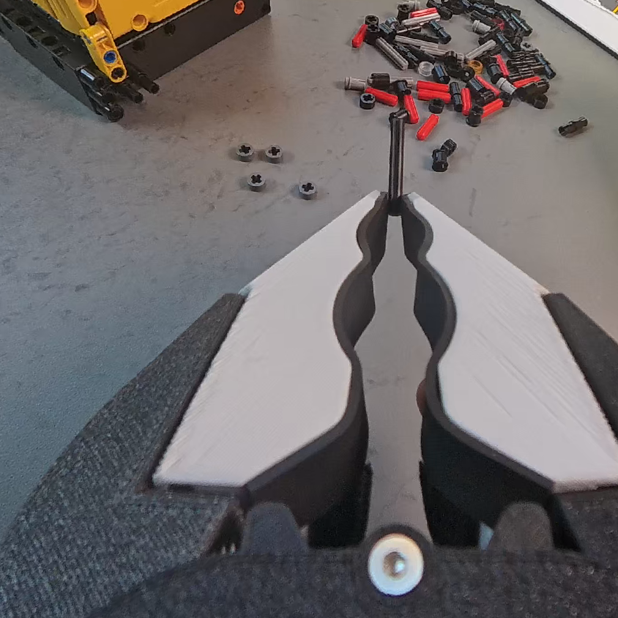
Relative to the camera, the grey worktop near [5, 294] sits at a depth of 8 inches.
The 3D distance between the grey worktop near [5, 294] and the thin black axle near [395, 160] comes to 6 inches.
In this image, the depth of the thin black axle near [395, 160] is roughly 6 inches.
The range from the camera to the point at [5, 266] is 8 inches.
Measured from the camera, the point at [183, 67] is 9 inches away.
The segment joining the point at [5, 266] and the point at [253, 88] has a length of 5 inches.
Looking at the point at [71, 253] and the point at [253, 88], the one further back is the point at [253, 88].
